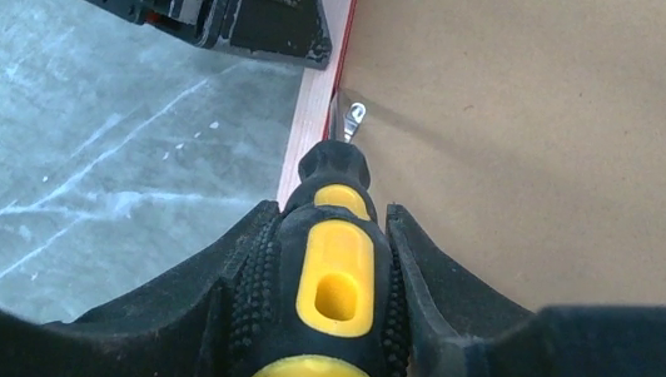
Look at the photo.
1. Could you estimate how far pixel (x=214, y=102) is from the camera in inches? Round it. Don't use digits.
Eleven inches.
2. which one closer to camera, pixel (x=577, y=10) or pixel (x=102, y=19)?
Pixel (x=577, y=10).
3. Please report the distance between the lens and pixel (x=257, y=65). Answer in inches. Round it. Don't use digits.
Eleven inches.
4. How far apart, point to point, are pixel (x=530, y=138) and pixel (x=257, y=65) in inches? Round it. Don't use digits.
Six inches.
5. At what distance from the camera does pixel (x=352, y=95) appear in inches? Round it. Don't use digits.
Ten inches.
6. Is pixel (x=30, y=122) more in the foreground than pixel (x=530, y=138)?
No.
